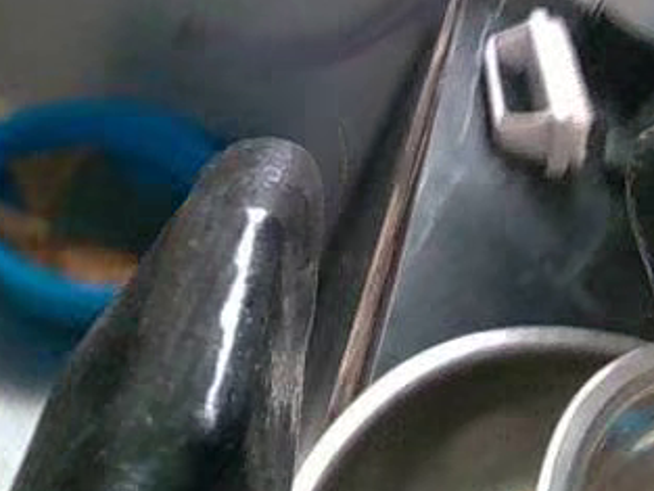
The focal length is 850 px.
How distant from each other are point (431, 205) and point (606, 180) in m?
0.088

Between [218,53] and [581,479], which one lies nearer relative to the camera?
[581,479]

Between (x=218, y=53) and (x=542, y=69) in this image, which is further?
(x=218, y=53)

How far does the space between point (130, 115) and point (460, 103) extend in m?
0.266

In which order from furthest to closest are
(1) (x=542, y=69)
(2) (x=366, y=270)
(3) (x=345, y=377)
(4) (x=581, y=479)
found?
(1) (x=542, y=69)
(2) (x=366, y=270)
(3) (x=345, y=377)
(4) (x=581, y=479)

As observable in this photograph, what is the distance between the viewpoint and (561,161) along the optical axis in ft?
1.030

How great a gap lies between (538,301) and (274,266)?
206 mm

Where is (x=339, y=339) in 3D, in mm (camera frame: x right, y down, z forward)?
(3, 25, 235)

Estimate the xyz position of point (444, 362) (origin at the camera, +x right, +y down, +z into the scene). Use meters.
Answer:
(0.026, 0.026, 0.191)

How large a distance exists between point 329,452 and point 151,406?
0.117m

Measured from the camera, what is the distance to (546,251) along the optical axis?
28.4 centimetres

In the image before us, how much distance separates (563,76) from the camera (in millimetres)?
331

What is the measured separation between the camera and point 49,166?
0.523 metres

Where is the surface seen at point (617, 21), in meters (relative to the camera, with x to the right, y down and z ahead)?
(0.129, -0.099, 0.358)

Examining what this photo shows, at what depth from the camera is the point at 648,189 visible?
9.2 centimetres

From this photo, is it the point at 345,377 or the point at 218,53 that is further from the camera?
the point at 218,53

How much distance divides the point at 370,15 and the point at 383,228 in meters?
0.224

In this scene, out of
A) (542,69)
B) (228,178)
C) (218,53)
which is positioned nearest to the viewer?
(228,178)

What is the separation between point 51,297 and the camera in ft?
1.489

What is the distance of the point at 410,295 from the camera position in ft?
0.807

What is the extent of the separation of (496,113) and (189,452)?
0.926 feet

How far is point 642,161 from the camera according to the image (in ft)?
0.308

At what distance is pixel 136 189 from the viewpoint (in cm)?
53.9
